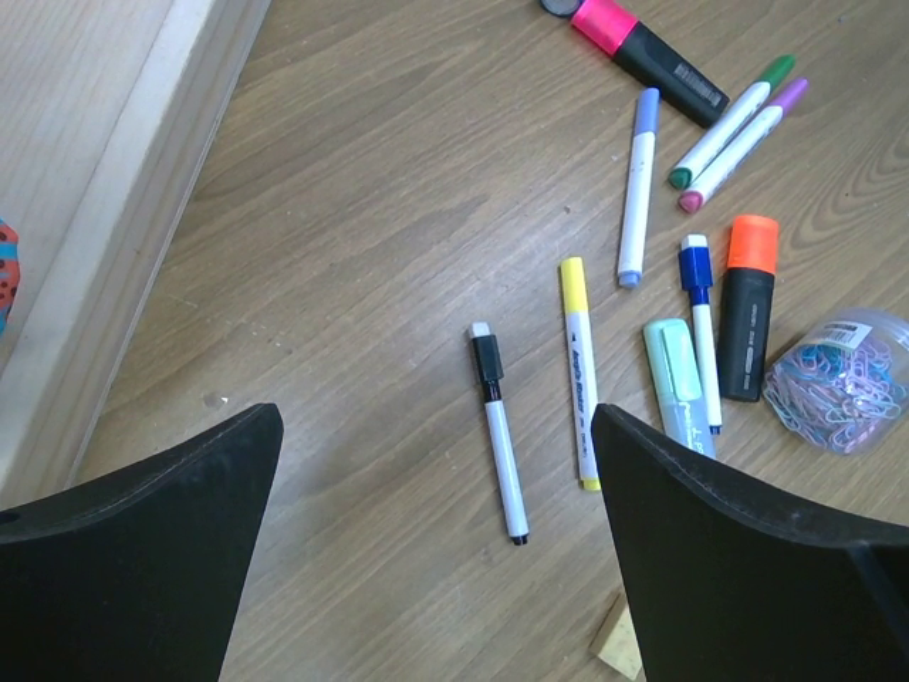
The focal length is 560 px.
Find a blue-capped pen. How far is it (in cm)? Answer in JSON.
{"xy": [696, 273], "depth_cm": 30.8}
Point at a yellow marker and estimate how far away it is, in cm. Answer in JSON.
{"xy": [578, 334], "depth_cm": 29.3}
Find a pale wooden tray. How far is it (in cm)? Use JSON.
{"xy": [115, 85], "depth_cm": 28.2}
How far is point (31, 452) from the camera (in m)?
0.21
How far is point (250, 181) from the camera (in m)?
0.29
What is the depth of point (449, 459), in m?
0.28
